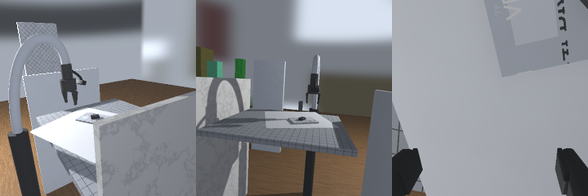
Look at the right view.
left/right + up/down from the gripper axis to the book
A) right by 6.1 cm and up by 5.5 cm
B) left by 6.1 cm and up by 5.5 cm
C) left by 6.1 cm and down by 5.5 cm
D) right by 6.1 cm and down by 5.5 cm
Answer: A
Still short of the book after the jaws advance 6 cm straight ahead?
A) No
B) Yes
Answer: B
